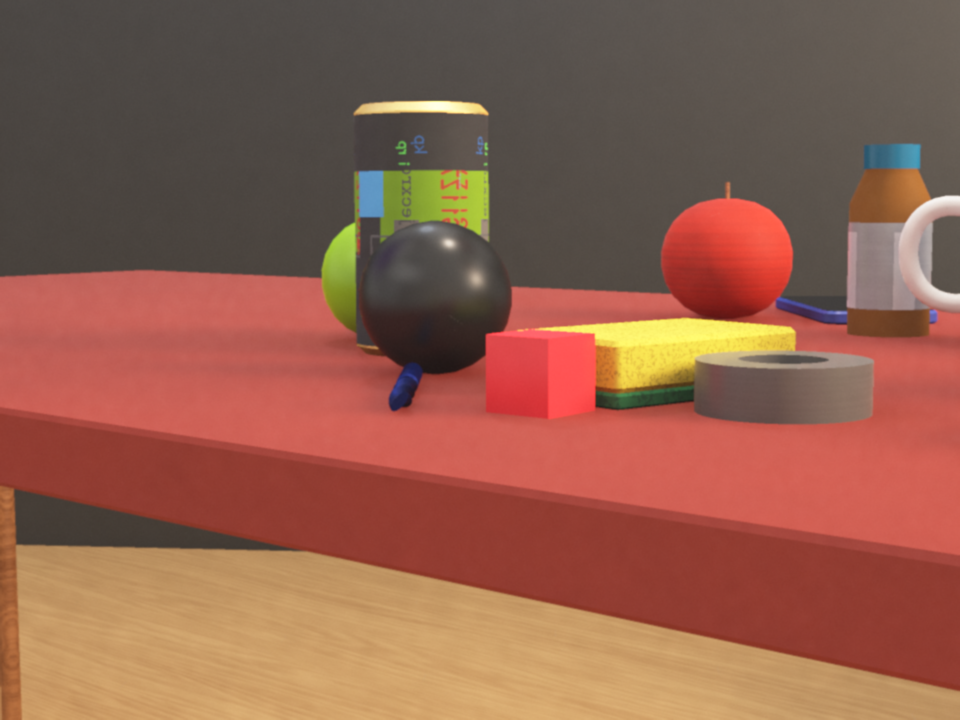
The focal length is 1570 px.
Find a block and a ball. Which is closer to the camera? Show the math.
Block: at (540, 373), depth ≈ 54.6 cm
Ball: at (434, 296), depth ≈ 64.8 cm
Depths: 54.6 < 64.8
Closer: block
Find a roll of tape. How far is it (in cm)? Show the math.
Location: (783, 387)
Edge pixels: (694, 388), (872, 388)
Apparent span = 872 - 694 = 178 px
Actual span ≈ 6.1 cm
Depth = focal length * actual span / apparent span = 1570 * 6.1 / 178 = 53.8 cm
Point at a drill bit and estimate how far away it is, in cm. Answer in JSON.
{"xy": [405, 387], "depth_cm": 57.6}
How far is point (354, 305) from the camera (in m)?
0.822
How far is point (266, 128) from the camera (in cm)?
353.9
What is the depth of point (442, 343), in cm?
65.5
